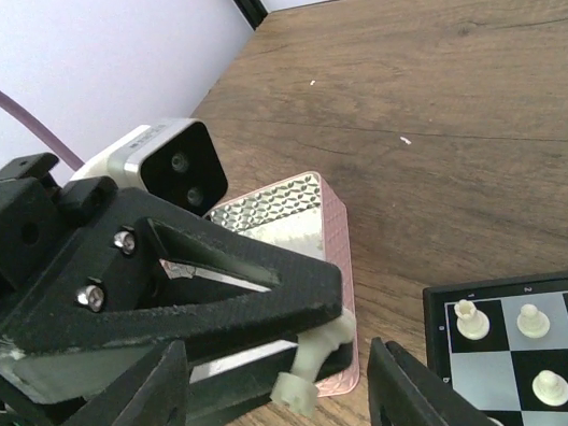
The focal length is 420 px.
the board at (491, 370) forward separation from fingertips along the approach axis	10.6 centimetres
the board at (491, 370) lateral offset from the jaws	12.2 centimetres to the right
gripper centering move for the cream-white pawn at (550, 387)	13.9 centimetres to the right; 9.6 centimetres down
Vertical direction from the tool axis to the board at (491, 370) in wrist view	down
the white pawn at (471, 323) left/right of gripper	right
